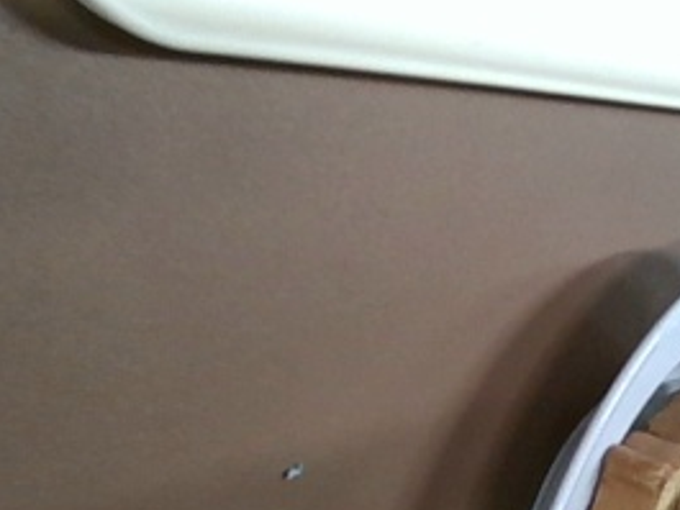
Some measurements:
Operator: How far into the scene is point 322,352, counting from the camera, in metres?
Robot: 0.228 metres
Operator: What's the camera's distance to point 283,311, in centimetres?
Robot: 21.7 centimetres
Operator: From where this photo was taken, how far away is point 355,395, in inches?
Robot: 9.4 inches
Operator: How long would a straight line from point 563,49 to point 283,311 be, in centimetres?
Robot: 10.8 centimetres
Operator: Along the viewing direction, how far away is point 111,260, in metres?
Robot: 0.184 metres
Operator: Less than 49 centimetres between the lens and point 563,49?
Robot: yes
